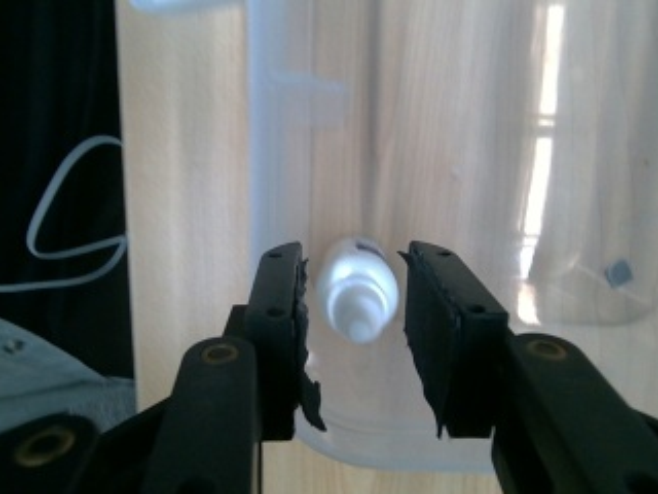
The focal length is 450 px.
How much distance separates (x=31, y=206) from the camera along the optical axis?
22.0 centimetres

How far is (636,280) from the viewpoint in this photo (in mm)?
213

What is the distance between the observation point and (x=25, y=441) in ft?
0.170

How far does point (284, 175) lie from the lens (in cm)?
20.8

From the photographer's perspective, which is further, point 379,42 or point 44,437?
point 379,42

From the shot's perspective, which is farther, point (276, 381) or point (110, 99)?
point (110, 99)

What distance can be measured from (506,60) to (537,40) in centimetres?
1.5

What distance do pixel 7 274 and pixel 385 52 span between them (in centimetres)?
21.9

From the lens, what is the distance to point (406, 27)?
0.195m

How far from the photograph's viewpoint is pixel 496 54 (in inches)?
7.73

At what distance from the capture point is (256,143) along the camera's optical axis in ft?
0.674

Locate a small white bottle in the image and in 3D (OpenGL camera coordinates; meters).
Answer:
(356, 283), at (0.009, -0.012, -0.151)

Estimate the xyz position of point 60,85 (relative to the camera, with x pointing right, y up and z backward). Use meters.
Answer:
(-0.132, 0.080, -0.216)

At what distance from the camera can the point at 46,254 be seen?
0.236 metres

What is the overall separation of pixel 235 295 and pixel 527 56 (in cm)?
17.2

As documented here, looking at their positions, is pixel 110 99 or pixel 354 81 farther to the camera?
pixel 110 99

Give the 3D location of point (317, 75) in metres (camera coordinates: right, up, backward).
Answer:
(-0.005, 0.077, -0.200)

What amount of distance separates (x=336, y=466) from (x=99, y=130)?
21.6 cm
